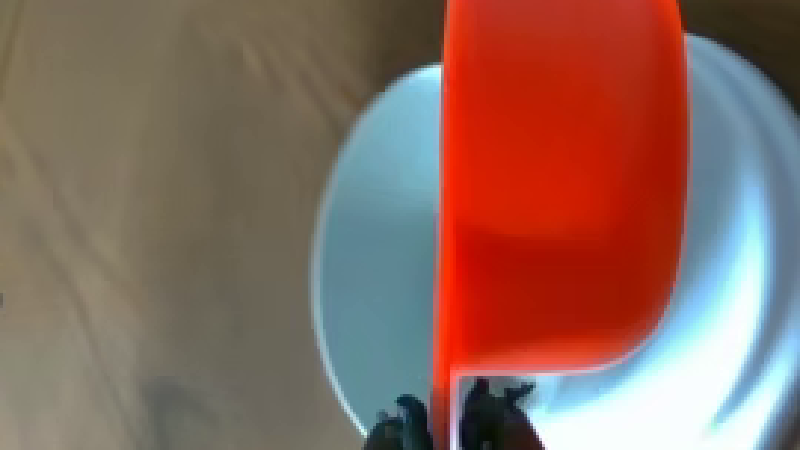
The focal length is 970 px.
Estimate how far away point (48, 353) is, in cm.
76.7
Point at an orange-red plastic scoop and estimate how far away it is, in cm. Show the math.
Pixel: (567, 78)
Opposite edges: (442, 186), (685, 194)
Apparent size = sqrt((685 - 442)^2 + (194 - 186)^2) = 243 px
Real size ≈ 2.6 cm
Distance = focal length * real size / apparent size = 970 * 2.6 / 243 = 10.4 cm
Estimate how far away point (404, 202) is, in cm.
34.3
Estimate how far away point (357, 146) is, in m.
0.328
